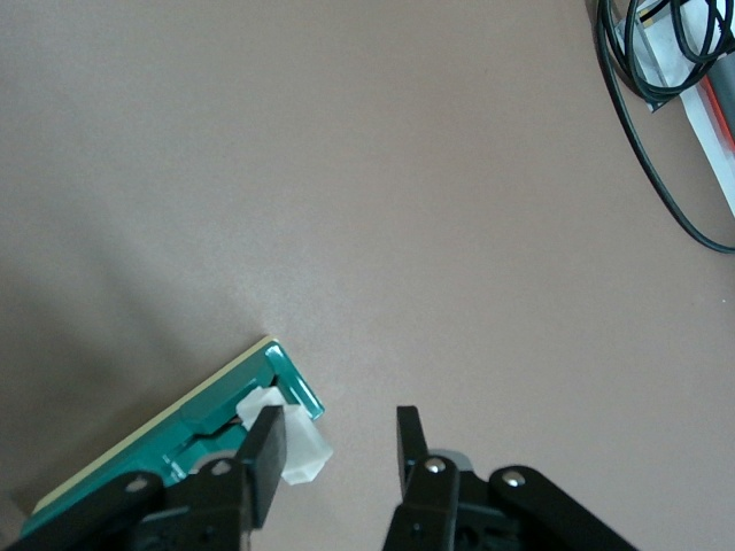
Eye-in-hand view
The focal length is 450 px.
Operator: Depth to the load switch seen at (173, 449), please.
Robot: 0.182m
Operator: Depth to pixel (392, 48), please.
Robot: 0.273m
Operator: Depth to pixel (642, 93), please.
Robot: 0.357m
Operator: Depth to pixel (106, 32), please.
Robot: 0.211m
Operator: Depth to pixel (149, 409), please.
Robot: 0.208m
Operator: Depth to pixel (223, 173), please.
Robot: 0.228m
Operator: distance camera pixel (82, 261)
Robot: 0.201m
